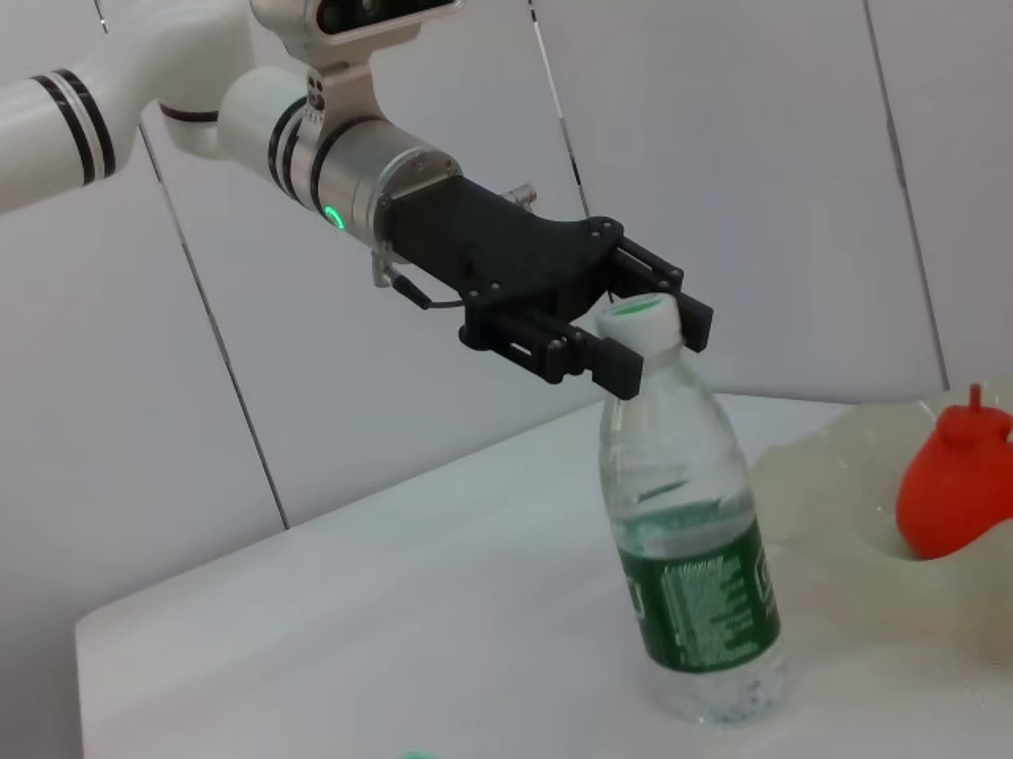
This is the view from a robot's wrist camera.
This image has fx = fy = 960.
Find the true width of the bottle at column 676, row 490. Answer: Probably around 5.8 centimetres.
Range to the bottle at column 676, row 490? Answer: It's roughly 38.5 centimetres from the lens.
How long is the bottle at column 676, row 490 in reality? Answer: About 18.1 centimetres, I think.
